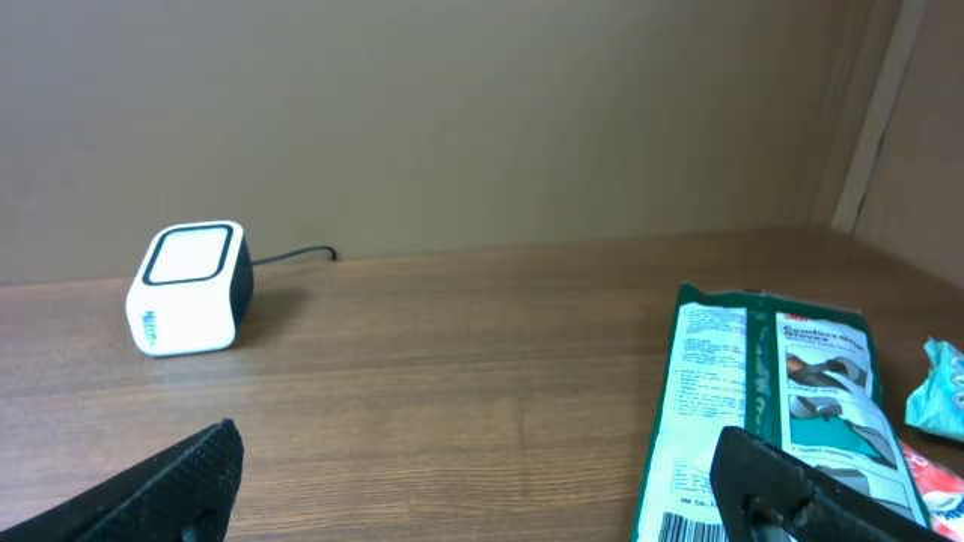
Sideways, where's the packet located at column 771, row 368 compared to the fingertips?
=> Right by 7.9 inches.
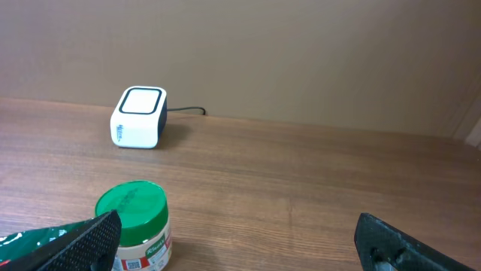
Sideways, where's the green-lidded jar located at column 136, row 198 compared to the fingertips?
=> Left by 3.9 inches.
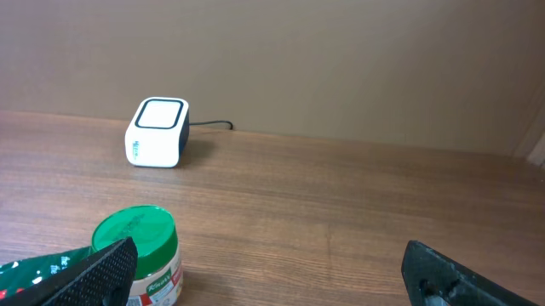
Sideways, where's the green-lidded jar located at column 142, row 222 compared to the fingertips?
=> Left by 4.4 inches.
